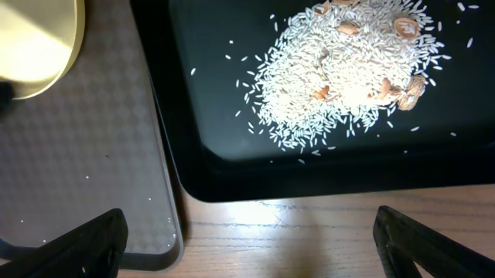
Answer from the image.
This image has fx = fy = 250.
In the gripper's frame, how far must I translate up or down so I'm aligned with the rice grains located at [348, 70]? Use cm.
up 3.8
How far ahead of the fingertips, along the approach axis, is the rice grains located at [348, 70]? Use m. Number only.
0.127
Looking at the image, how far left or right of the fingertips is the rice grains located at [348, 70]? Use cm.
right 7.9
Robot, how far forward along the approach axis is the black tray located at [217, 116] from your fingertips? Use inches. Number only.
5.7
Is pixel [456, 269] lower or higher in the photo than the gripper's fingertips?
lower
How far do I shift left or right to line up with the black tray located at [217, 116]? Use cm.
left 2.6
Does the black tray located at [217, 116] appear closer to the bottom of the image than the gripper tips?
no
